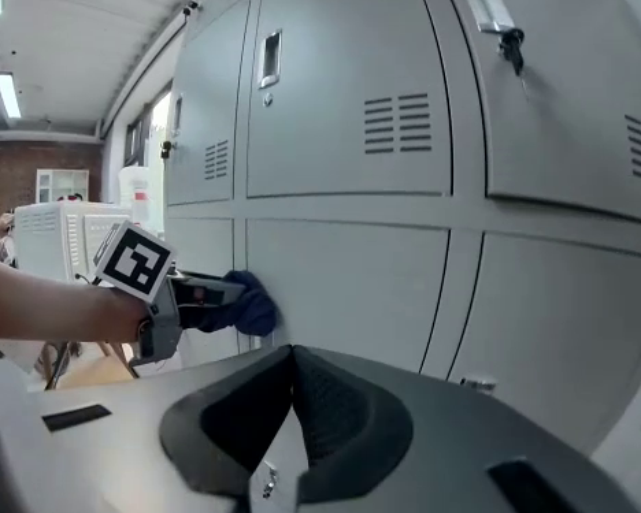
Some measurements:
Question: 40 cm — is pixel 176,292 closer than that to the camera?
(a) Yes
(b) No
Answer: a

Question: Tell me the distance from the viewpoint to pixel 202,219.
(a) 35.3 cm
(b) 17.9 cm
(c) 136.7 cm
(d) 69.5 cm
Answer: a

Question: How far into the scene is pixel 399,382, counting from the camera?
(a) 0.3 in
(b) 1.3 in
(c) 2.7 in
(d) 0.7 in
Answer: c

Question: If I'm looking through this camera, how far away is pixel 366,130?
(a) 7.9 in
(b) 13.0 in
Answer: a

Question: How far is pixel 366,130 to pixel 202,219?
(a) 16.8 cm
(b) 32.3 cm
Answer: b

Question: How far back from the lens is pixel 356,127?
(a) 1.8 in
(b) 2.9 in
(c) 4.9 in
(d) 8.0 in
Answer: d

